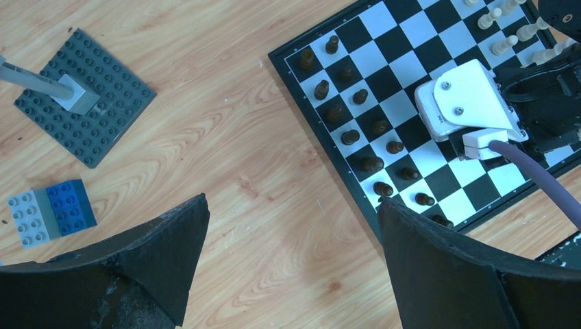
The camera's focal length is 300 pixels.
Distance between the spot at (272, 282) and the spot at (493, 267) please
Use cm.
35.0 cm
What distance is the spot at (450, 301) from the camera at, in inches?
3.2 in
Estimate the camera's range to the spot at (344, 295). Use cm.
38.4 cm
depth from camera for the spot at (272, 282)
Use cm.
38.4 cm
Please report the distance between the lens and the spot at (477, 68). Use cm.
21.1 cm
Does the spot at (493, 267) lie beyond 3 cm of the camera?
yes
